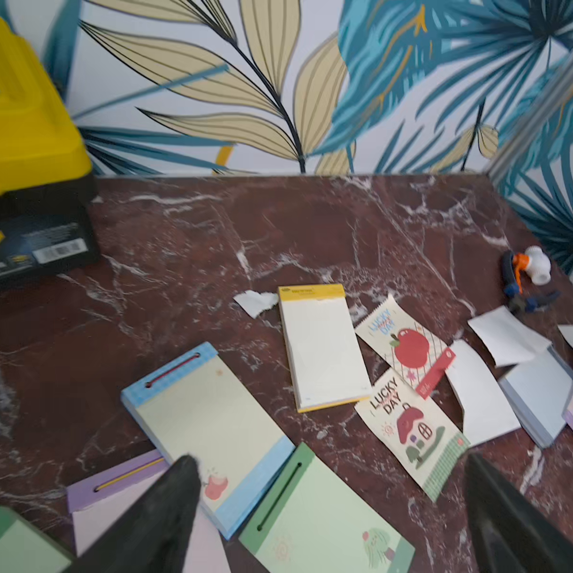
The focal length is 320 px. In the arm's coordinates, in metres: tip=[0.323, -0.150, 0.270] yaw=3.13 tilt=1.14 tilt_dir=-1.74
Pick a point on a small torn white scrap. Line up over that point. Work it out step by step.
Small torn white scrap: at (255, 301)
Going straight down, the gripper lands at: (239, 517)
Error right in the image ≈ -0.013 m, ignoring height (the point only appears right of the landing spot because of the viewpoint)
Error up in the image ≈ 0.217 m
Image right, in the arm's axes = (cos(yaw), sin(yaw)) = (cos(3.13), sin(3.13)) = (-1.000, 0.012)
Image up, in the arm's axes = (-sin(yaw), cos(yaw)) = (-0.012, -1.000)
Move = error right × image right + error up × image up = -0.013 × (-1.000, 0.012) + 0.217 × (-0.012, -1.000) = (0.010, -0.217) m
Goal = tip + move = (0.323, -0.150) + (0.010, -0.217) = (0.333, -0.367) m
Distance to move = √(0.010² + (-0.217)²) = 0.217 m
Lined up to begin with (within 0.02 m)? 0.217 ≥ 0.02, so no
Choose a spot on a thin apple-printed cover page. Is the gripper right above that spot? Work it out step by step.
Thin apple-printed cover page: at (414, 351)
Going straight down, the gripper lands at: (239, 517)
Error right in the image ≈ 0.207 m
Error up in the image ≈ 0.179 m
Image right, in the arm's axes = (cos(yaw), sin(yaw)) = (cos(3.13), sin(3.13)) = (-1.000, 0.012)
Image up, in the arm's axes = (-sin(yaw), cos(yaw)) = (-0.012, -1.000)
Move = error right × image right + error up × image up = 0.207 × (-1.000, 0.012) + 0.179 × (-0.012, -1.000) = (-0.209, -0.177) m
Goal = tip + move = (0.323, -0.150) + (-0.209, -0.177) = (0.114, -0.327) m
Distance to move = √((-0.209)² + (-0.177)²) = 0.274 m
Lined up (within 0.02 m)? 0.274 ≥ 0.02, so no
